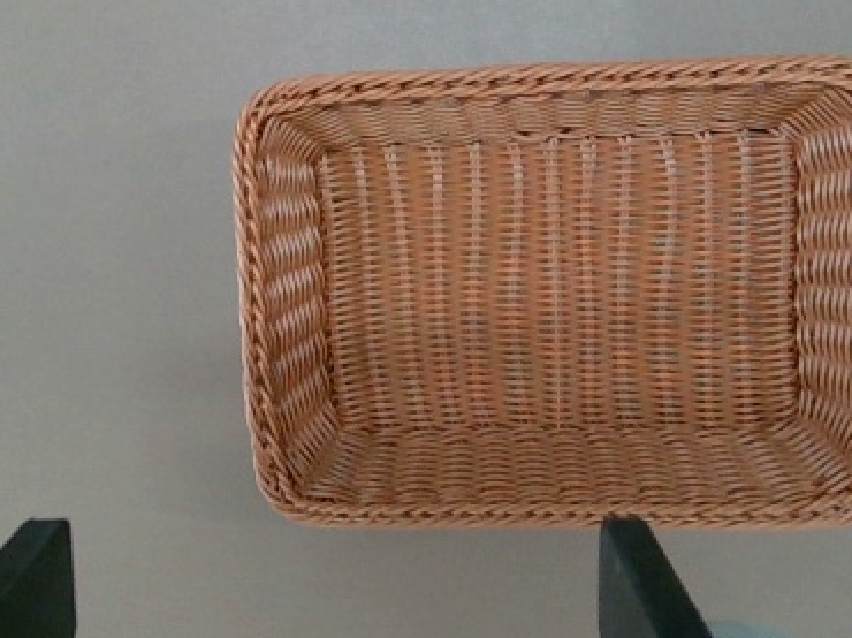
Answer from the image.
Q: Does reaching the brown basket @ (553, 293) mean moving the hand left or right?
A: right
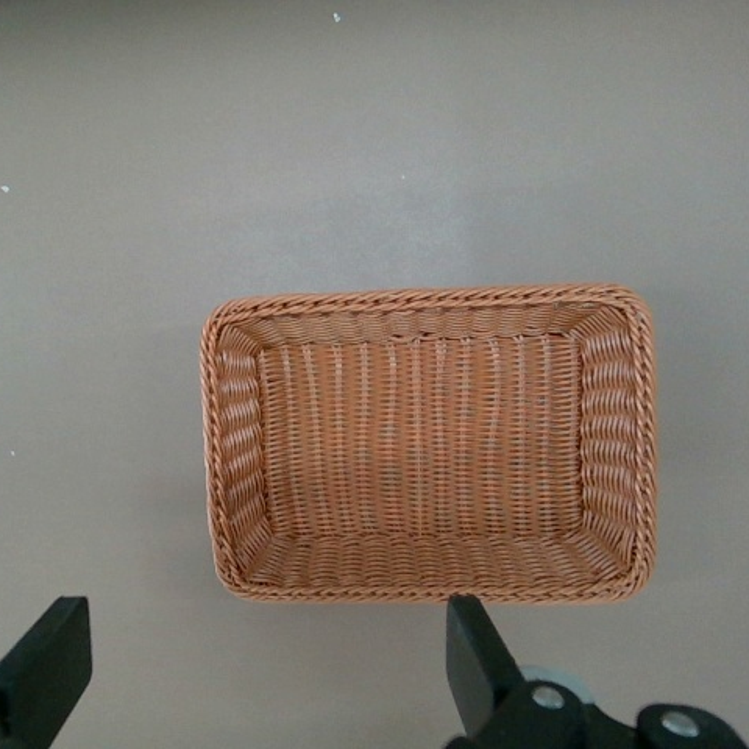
Q: Does reaching the brown basket @ (436, 443) mean moving the hand left or right?
A: right
